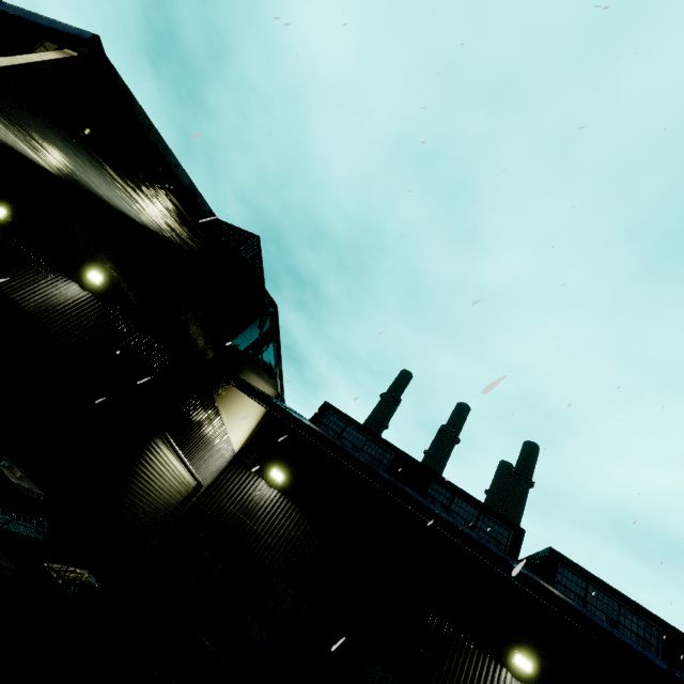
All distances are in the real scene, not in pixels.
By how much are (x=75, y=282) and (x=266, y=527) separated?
380 inches

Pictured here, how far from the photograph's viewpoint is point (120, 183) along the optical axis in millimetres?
7590

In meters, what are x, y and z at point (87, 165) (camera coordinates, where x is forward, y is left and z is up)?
(7.91, 5.90, 4.09)

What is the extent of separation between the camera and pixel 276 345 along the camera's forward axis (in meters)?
11.2

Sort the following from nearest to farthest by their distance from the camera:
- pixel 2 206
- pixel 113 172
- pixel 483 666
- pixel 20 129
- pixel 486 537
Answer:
pixel 113 172 → pixel 20 129 → pixel 483 666 → pixel 2 206 → pixel 486 537

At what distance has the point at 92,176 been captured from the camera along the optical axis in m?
8.62

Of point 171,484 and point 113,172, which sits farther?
point 171,484

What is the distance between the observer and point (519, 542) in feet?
48.7

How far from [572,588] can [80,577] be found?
18.4 metres

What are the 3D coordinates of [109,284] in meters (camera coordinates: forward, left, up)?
(9.84, 6.69, 1.64)

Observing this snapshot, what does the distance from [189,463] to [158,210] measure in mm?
7212

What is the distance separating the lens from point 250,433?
43.6ft

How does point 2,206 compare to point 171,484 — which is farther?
point 2,206

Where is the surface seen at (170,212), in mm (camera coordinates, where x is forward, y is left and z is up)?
(7242, 3632, 2750)

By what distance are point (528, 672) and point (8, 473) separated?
44.8 ft

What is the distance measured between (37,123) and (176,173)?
15.7 feet

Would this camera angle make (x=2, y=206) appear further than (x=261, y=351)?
Yes

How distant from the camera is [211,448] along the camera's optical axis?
11109 mm

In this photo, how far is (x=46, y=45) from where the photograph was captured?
161 inches

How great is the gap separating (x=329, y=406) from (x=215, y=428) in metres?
8.15

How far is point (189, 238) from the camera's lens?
8289 mm

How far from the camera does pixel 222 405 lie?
10391 mm

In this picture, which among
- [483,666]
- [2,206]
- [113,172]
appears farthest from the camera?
[2,206]
